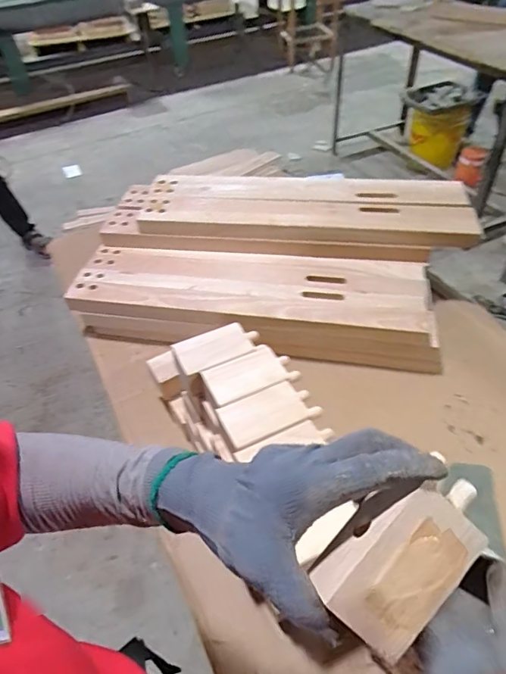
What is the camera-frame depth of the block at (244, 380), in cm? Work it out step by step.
Opposite edges: (205, 391), (285, 357)
Actual size parallel to the image plane ≈ 9.4 cm
Size in pixels = √((285 − 205)² + (391 − 357)²) = 87 px
Focal length ≈ 470 px
Distance from the camera = focal length × actual size / size in pixels = 470 × 9.4 / 87 = 50.8 cm
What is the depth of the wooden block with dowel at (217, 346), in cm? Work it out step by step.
Opposite edges: (176, 364), (249, 337)
Actual size parallel to the image plane ≈ 8.7 cm
Size in pixels = √((249 − 176)² + (364 − 337)²) = 78 px
Distance from the camera = focal length × actual size / size in pixels = 470 × 8.7 / 78 = 52.4 cm
